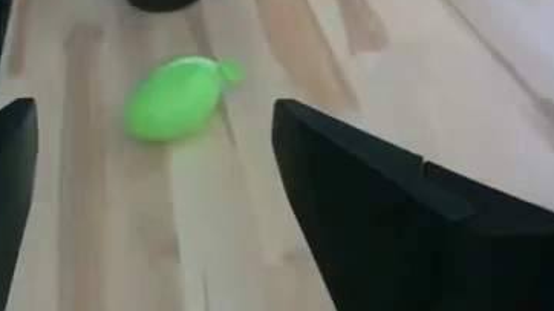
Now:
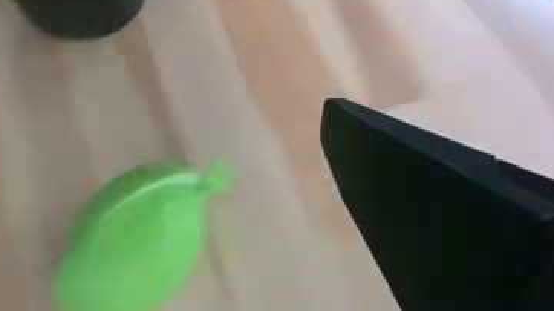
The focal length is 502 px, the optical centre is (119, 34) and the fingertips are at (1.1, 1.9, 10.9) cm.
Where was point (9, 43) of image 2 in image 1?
[114, 15]
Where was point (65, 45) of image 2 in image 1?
[149, 15]
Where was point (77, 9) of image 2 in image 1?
out of view
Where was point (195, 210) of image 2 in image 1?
[214, 82]
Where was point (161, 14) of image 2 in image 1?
out of view
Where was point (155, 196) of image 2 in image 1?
[189, 66]
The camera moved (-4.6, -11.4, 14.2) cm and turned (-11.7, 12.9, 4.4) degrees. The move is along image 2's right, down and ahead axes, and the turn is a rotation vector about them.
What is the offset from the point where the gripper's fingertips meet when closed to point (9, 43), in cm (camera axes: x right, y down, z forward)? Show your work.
In image 1: (114, 15)
Lens distortion: small
With the camera's turn undone = (114, 15) rotated by (11.7, -12.9, -4.4) degrees = (-9, -87)
Disparity in y = -87 - 43 = -130 px
Pixels from centre = -87 - 34 = -121 px
Depth = (focal length * move down - pixels from centre * move ahead) / disparity = (502 * (-11.4) - (-121) * 14.2) / (-130) = (-5722.8 - (-1718.2)) / (-130) = -4004.6 / (-130) = 30.8 cm
Right of the camera = (x - centre x) * depth / focal length = (9 - 119) * 30.8 / 502 = -6.7 cm
Down from the camera = (y - centre y) * depth / focal length = (43 - 34) * 30.8 / 502 = 0.6 cm
From the fingertips = (right, down, depth) - fingertips = (-6.7, 0.6, 30.8) - (1.1, 1.9, 10.9) = (-7.8, -1.3, 19.9) cm
If I closed now, would that point be between the fingertips? no
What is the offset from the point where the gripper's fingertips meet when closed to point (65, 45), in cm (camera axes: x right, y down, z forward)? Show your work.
In image 1: (149, 15)
Lens distortion: small
With the camera's turn undone = (149, 15) rotated by (11.7, -12.9, -4.4) degrees = (28, -89)
Disparity in y = -89 - 45 = -134 px
Pixels from centre = -89 - 34 = -123 px
Depth = (focal length * move down - pixels from centre * move ahead) / disparity = (502 * (-11.4) - (-123) * 14.2) / (-134) = (-5722.8 - (-1746.6)) / (-134) = -3976.2 / (-134) = 29.7 cm
Right of the camera = (x - centre x) * depth / focal length = (65 - 119) * 29.7 / 502 = -3.2 cm
Down from the camera = (y - centre y) * depth / focal length = (45 - 34) * 29.7 / 502 = 0.7 cm
From the fingertips = (right, down, depth) - fingertips = (-3.2, 0.7, 29.7) - (1.1, 1.9, 10.9) = (-4.3, -1.2, 18.8) cm
If I closed now, would that point be between the fingertips? no
